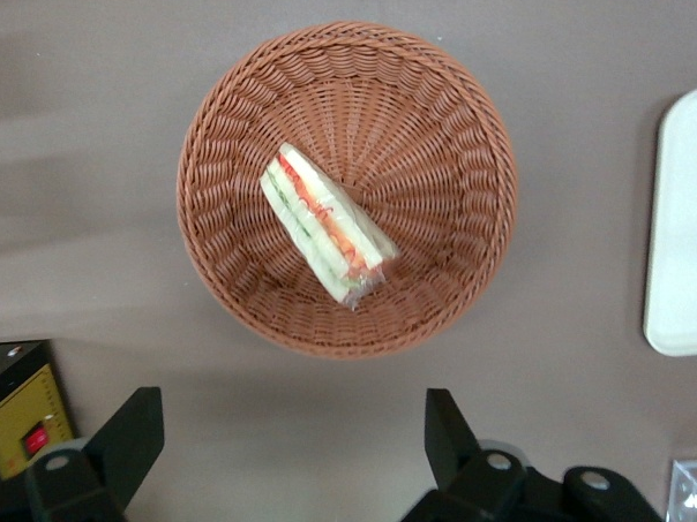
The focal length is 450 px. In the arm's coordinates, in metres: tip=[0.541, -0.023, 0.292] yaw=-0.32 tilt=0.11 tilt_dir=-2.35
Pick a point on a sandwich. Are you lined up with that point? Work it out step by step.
Sandwich: pixel (324, 224)
Where the gripper would land: (325, 257)
Gap right in the picture ≈ -0.001 m
Gap up in the picture ≈ 0.022 m
Picture right, in the arm's axes = (cos(yaw), sin(yaw)) = (cos(-0.32), sin(-0.32)) = (0.949, -0.315)
Picture up, in the arm's axes = (-sin(yaw), cos(yaw)) = (0.315, 0.949)
Move = gap right × picture right + gap up × picture up = -0.001 × (0.949, -0.315) + 0.022 × (0.315, 0.949) = (0.006, 0.021) m
Target = tip + move = (0.541, -0.023) + (0.006, 0.021) = (0.547, -0.002) m
Length of the move = √(0.006² + 0.021²) = 0.022 m
Lined up (within 0.02 m)? 0.022 ≥ 0.02, so no
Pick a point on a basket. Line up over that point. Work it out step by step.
Basket: pixel (443, 119)
Where the gripper would land: (325, 257)
Gap right in the picture ≈ 0.101 m
Gap up in the picture ≈ 0.101 m
Picture right, in the arm's axes = (cos(yaw), sin(yaw)) = (cos(-0.32), sin(-0.32)) = (0.949, -0.315)
Picture up, in the arm's axes = (-sin(yaw), cos(yaw)) = (0.315, 0.949)
Move = gap right × picture right + gap up × picture up = 0.101 × (0.949, -0.315) + 0.101 × (0.315, 0.949) = (0.128, 0.064) m
Target = tip + move = (0.541, -0.023) + (0.128, 0.064) = (0.669, 0.041) m
Length of the move = √(0.128² + 0.064²) = 0.143 m
Lined up before the move (within 0.02 m)? 0.143 ≥ 0.02, so no
